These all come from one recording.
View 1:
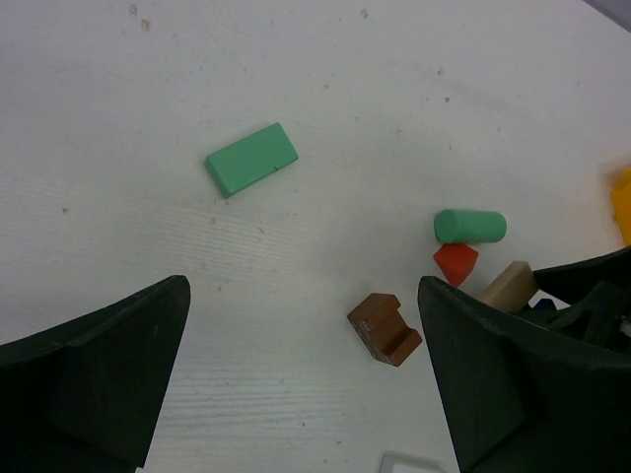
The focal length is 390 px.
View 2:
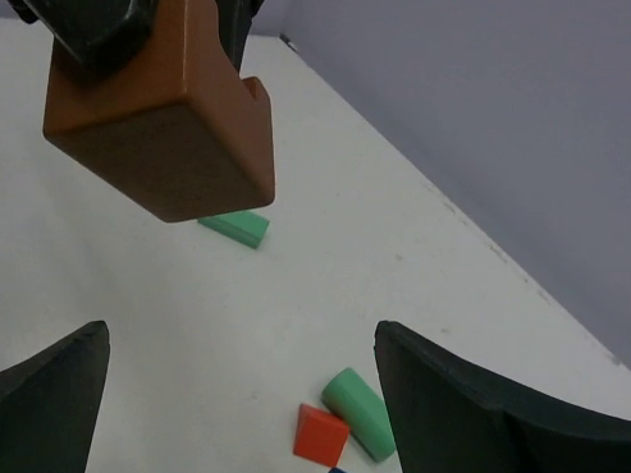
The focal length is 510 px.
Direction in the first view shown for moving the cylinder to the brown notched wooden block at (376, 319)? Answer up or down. down
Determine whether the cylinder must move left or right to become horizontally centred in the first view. left
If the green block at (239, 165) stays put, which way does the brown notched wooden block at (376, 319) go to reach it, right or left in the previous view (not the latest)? left
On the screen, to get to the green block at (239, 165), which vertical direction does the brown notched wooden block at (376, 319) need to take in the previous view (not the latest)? up
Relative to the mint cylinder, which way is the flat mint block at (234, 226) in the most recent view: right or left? left
